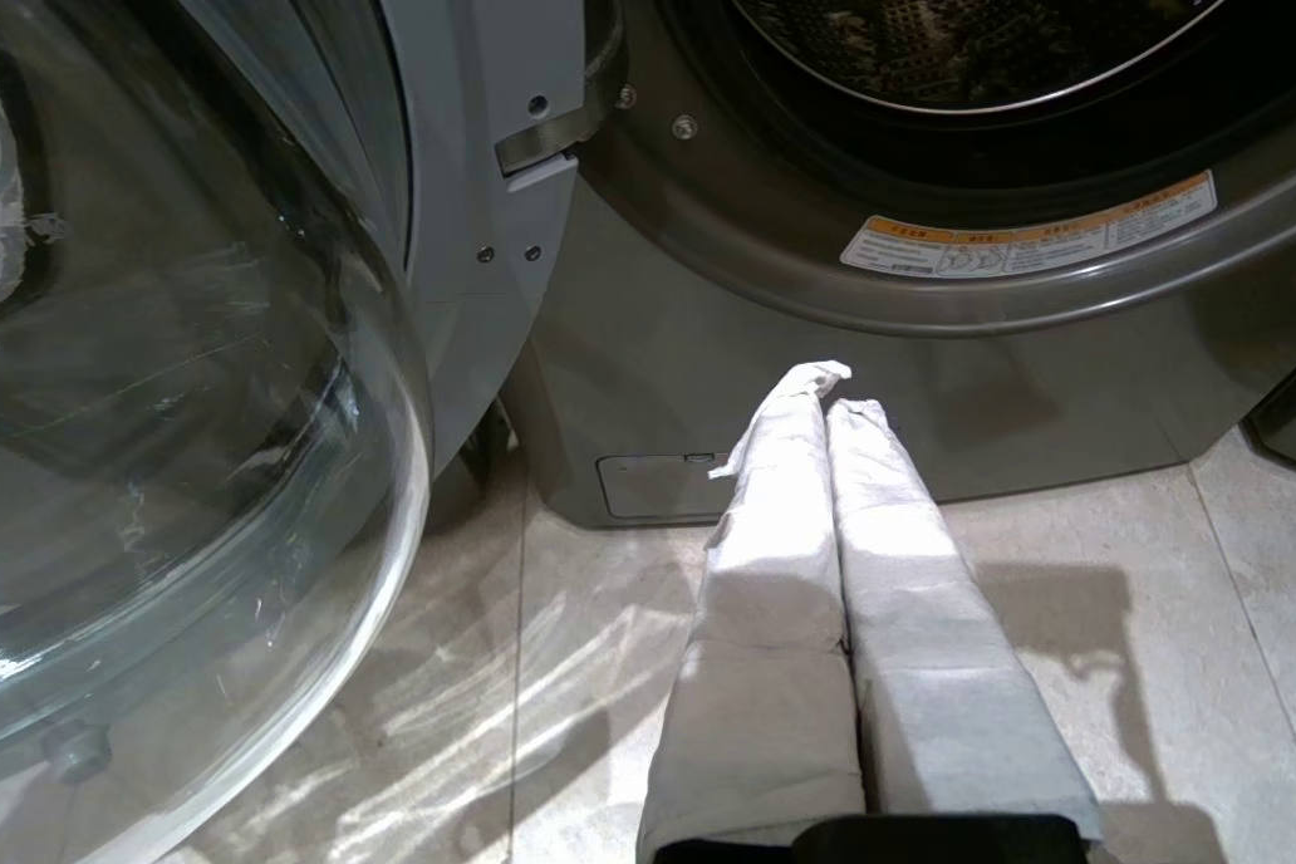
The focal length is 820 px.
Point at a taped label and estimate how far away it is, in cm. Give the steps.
Position in the image: (906, 249)
Endpoints: (840, 259), (1216, 209)
Size in the image = √((1216 − 840)² + (259 − 209)²) = 379 px
Actual size ≈ 24.5 cm
Distance = focal length × actual size / size in the image = 820 × 24.5 / 379 = 53.0 cm
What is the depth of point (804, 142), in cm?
43.4
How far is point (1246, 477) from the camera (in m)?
0.819
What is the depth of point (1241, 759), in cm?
68.3
